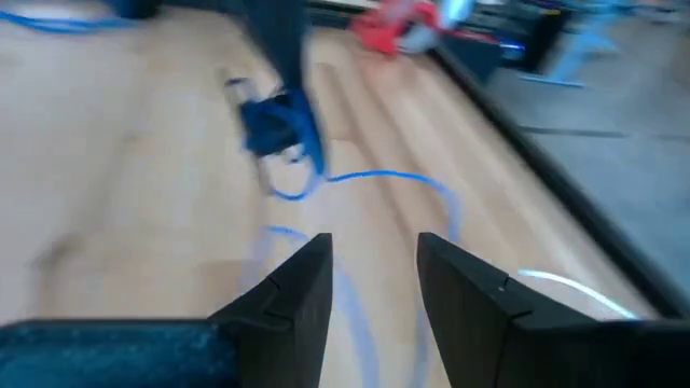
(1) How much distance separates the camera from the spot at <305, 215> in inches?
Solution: It's about 11.3in away.
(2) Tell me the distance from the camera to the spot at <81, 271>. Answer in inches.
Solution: 8.5in, roughly.
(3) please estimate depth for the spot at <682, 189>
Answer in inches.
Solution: Depth: 83.5in.
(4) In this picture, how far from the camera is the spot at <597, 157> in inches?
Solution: 85.9in or so.
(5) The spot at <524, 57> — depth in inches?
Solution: 116.8in from the camera.
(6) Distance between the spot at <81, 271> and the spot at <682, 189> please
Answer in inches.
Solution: roughly 116.1in
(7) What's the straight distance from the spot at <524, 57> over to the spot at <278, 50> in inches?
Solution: Just about 133.8in.
